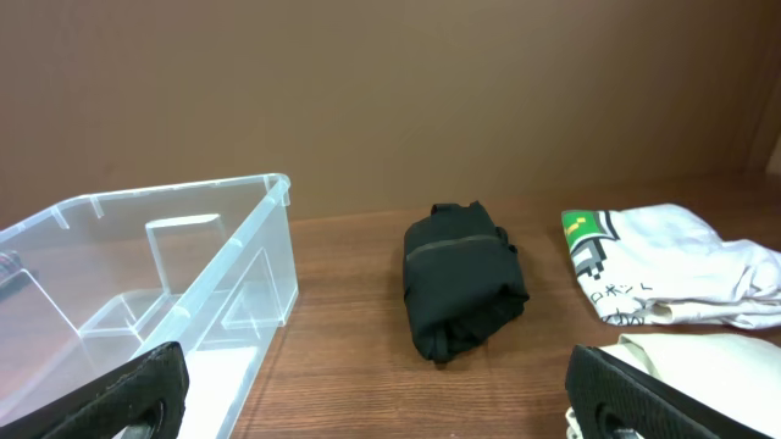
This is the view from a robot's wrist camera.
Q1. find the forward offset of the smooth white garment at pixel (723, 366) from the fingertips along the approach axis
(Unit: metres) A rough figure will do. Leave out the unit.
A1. 0.10

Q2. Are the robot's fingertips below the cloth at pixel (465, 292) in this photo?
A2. yes

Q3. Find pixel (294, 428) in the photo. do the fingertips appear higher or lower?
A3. higher

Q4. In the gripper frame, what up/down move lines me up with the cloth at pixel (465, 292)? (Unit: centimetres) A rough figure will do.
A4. down 12

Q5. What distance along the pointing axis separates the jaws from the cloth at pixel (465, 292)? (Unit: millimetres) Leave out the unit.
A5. 194

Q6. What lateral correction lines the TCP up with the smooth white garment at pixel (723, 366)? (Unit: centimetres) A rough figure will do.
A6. right 19

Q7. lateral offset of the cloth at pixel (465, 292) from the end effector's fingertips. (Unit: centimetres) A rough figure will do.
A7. right 6

